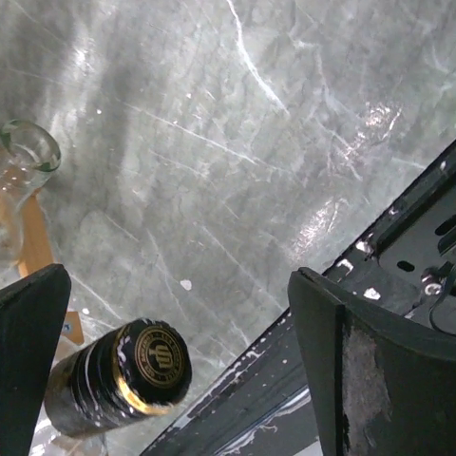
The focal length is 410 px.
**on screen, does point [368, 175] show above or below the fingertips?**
above

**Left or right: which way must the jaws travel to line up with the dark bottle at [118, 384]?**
left

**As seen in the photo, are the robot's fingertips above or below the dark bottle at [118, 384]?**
above

